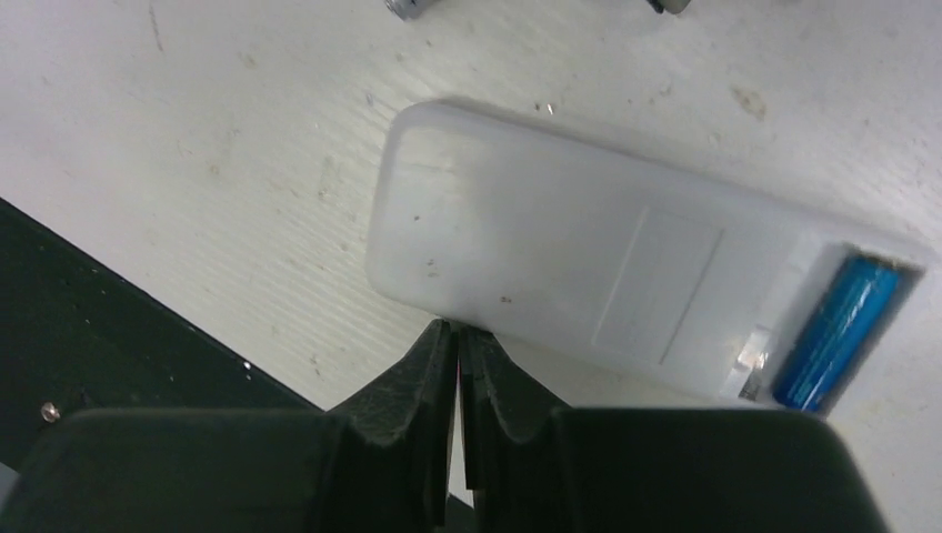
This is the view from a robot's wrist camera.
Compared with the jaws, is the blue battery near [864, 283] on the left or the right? right
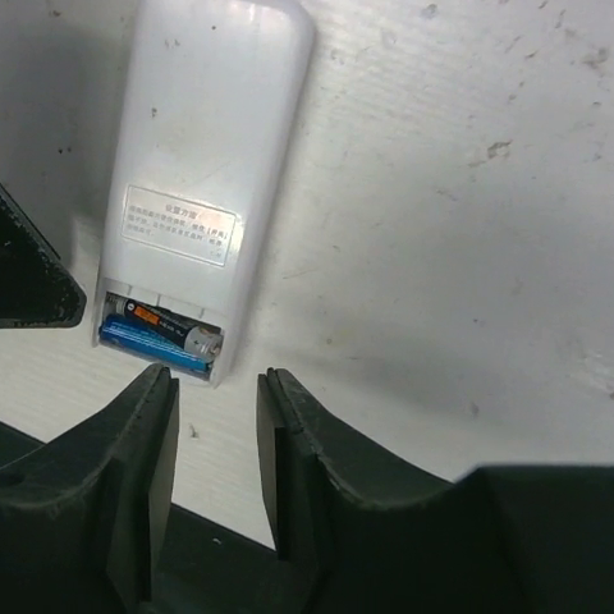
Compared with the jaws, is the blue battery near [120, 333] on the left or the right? left
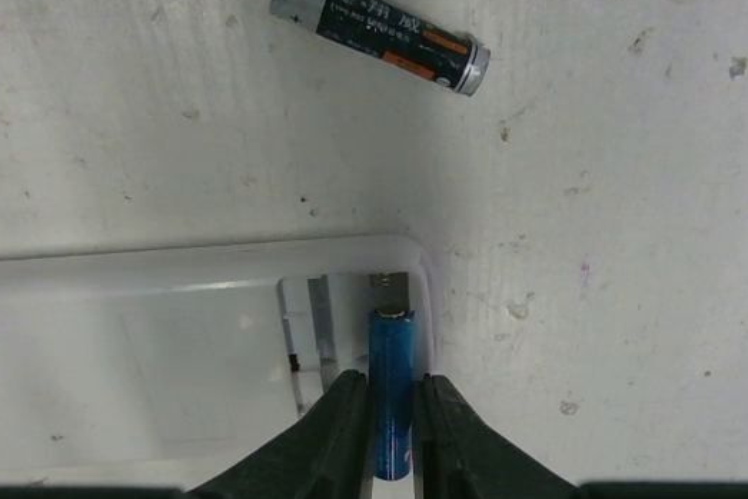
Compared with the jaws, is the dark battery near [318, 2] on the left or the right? left
